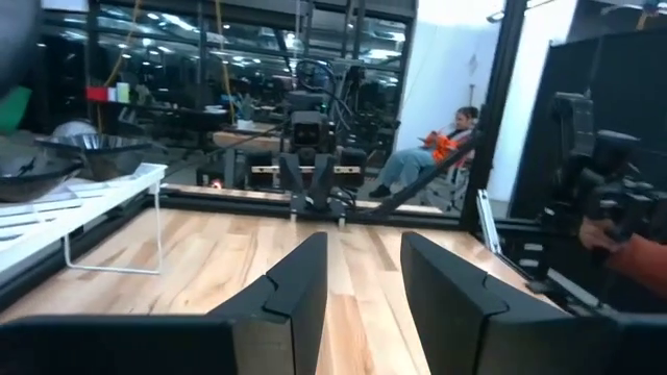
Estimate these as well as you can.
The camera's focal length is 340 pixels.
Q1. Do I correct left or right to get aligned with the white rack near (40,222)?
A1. Hmm, left.

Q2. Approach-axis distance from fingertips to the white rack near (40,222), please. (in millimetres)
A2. About 137 millimetres along the axis.

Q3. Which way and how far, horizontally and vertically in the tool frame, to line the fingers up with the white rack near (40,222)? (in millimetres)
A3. It's 239 millimetres left and 55 millimetres down.

